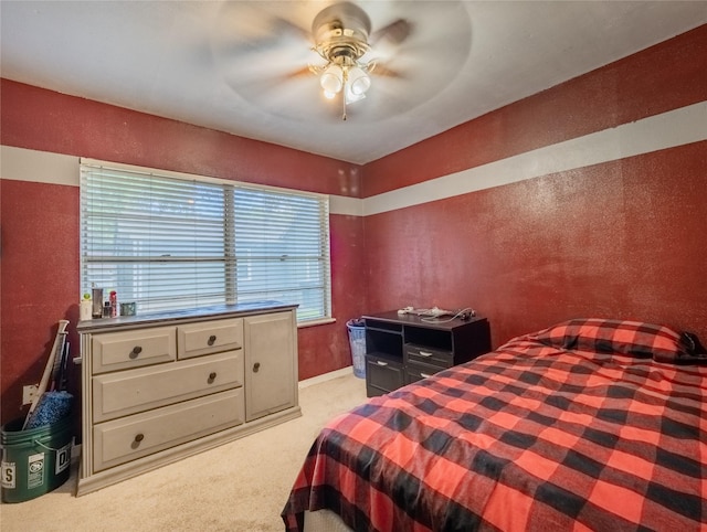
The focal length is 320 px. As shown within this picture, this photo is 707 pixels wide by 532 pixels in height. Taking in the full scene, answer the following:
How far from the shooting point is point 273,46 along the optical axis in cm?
188

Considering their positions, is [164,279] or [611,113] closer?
[611,113]

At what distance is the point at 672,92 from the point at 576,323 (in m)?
1.52

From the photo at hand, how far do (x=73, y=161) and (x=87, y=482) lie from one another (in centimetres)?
208

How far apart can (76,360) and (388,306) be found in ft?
9.06

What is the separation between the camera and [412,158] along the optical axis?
3490 mm

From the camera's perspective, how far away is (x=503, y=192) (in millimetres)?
2736

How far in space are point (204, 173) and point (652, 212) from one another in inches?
132

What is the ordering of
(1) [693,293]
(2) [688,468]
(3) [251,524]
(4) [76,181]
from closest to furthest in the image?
1. (2) [688,468]
2. (3) [251,524]
3. (1) [693,293]
4. (4) [76,181]

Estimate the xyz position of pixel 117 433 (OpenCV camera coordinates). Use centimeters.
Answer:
(-142, 101, 195)

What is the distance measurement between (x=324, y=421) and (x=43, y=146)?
283 centimetres

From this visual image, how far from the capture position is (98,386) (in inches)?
75.2

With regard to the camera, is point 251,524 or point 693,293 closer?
point 251,524

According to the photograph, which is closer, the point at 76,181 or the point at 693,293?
the point at 693,293

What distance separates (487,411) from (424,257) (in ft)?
7.26

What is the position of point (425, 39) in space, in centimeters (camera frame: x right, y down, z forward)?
(41, -129, 185)

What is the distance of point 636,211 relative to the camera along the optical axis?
2.10 m

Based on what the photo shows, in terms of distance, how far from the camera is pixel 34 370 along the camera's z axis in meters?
2.13

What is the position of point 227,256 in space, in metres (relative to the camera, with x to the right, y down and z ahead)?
(-1.18, -0.09, 3.02)

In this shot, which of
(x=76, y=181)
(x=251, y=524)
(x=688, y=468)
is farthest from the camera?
(x=76, y=181)

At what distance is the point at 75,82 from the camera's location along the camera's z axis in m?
2.17

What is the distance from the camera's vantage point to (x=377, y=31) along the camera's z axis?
178 centimetres

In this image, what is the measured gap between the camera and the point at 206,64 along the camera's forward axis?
2039 millimetres
